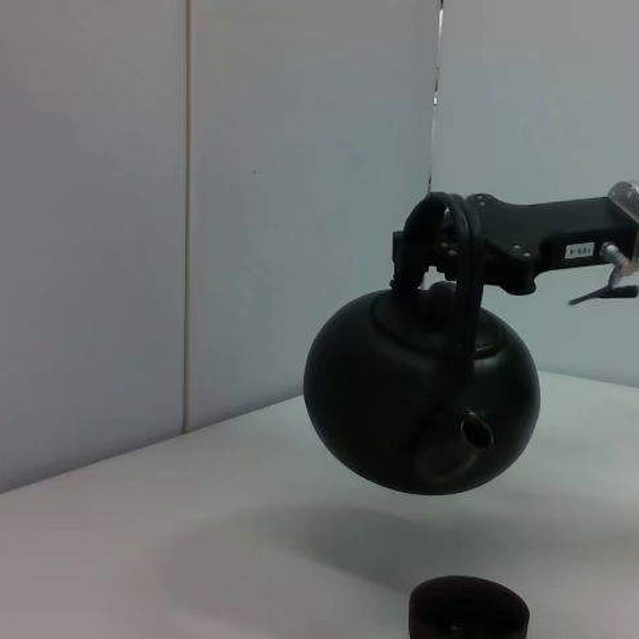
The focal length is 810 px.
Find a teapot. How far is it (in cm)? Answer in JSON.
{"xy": [422, 401], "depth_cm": 37.5}
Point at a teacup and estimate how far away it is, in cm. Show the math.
Position in the image: (469, 614)
Endpoints: (409, 607), (527, 607)
Size in pixels = 527 - 409 = 118 px
Real size ≈ 5.2 cm
Distance from the camera = focal length · real size / size in pixels = 810 · 5.2 / 118 = 35.7 cm
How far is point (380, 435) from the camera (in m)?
0.383
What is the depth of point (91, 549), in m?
0.451
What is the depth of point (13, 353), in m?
0.518
